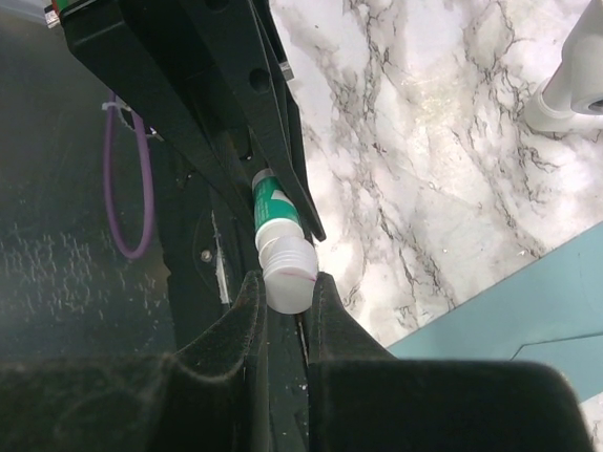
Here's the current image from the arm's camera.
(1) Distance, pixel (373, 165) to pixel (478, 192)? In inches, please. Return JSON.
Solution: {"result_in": 3.7}
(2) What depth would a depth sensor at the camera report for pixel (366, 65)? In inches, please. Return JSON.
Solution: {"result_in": 15.2}
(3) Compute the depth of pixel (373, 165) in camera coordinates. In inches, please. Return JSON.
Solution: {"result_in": 14.7}
